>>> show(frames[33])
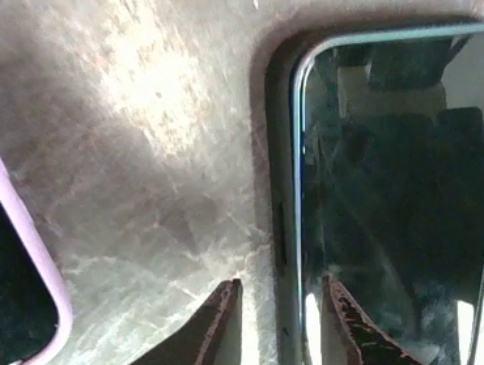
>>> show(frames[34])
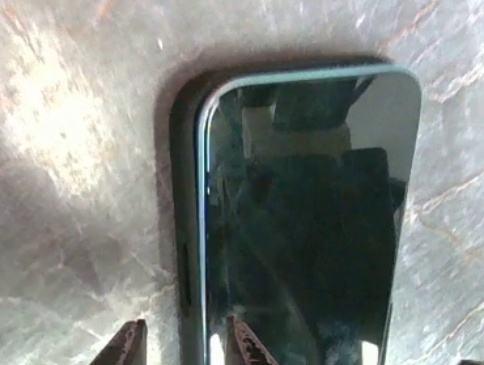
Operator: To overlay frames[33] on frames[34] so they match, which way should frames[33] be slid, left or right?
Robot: Left.
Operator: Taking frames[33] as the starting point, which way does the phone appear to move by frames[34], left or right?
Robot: Left.
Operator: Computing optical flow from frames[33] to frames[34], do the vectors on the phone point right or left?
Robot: Left.
